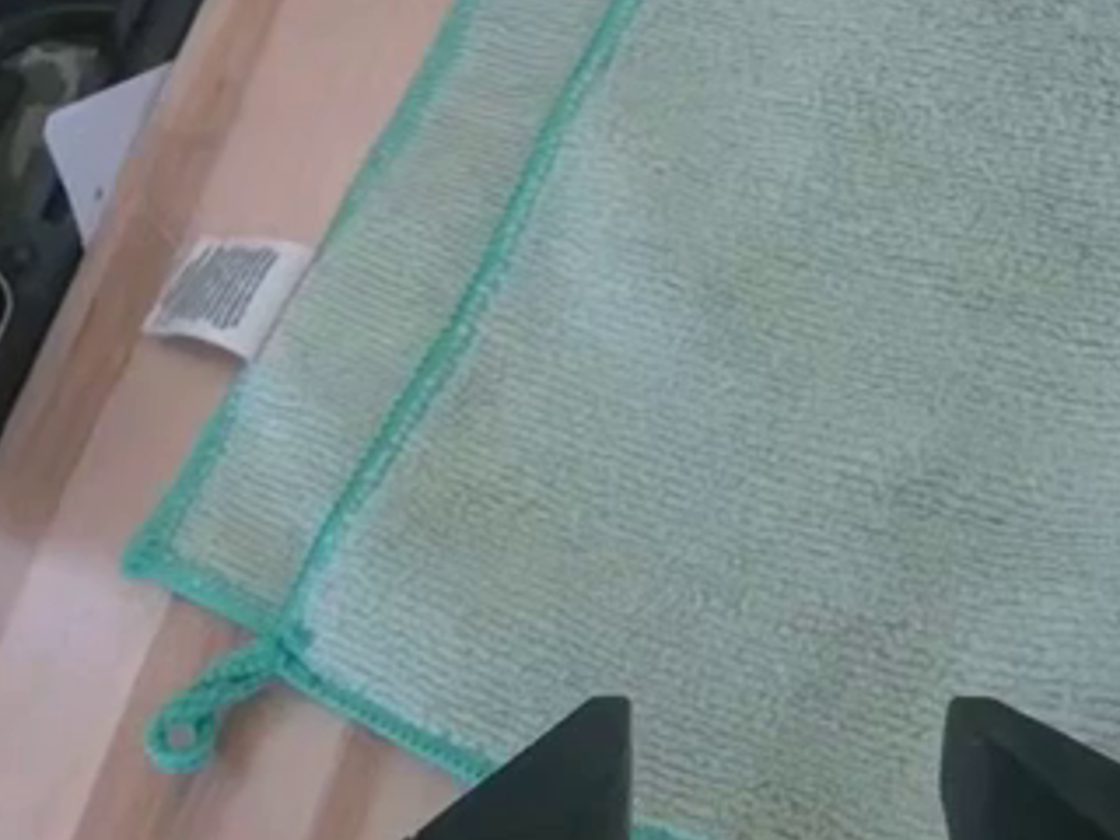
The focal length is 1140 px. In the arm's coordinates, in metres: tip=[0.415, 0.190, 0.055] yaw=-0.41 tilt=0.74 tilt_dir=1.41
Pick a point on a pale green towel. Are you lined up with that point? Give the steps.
Pale green towel: pixel (904, 348)
Going straight down, the gripper lands at: (848, 812)
Offset right in the image: about 0.013 m
Offset up in the image: about 0.075 m
Image right, in the arm's axes = (cos(yaw), sin(yaw)) = (cos(-0.41), sin(-0.41)) = (0.917, -0.399)
Image up, in the arm's axes = (-sin(yaw), cos(yaw)) = (0.399, 0.917)
Move = offset right * image right + offset up * image up = 0.013 * (0.917, -0.399) + 0.075 * (0.399, 0.917) = (0.042, 0.064) m
Target = tip + move = (0.415, 0.190) + (0.042, 0.064) = (0.457, 0.254) m
Length of the move = sqrt(0.042^2 + 0.064^2) = 0.077 m
Lined up (within 0.02 m)? 0.077 >= 0.02, so no
